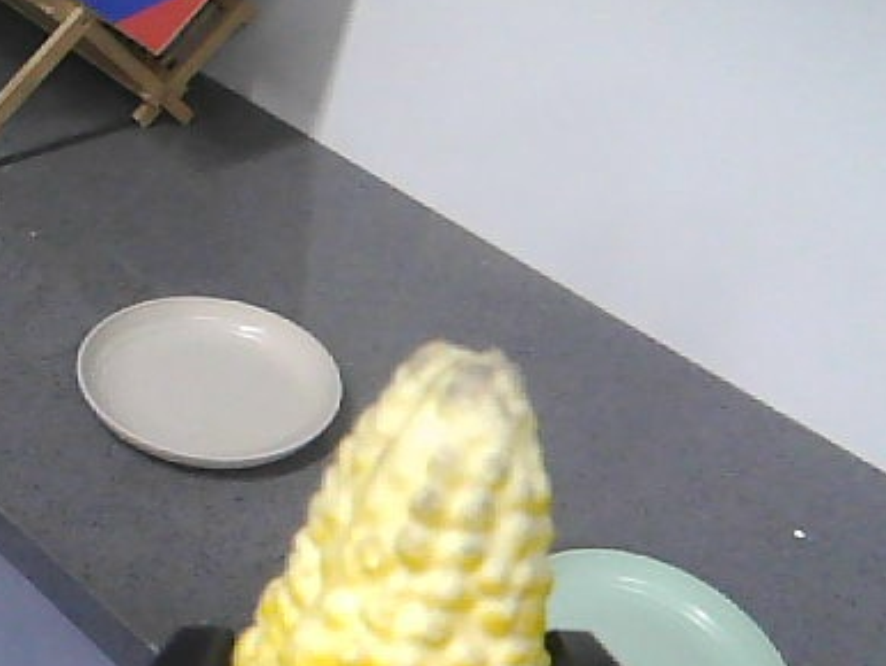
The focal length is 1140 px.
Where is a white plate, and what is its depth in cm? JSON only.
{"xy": [219, 384], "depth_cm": 88.4}
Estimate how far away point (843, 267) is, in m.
0.941
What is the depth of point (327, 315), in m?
0.998
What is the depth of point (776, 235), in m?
0.967
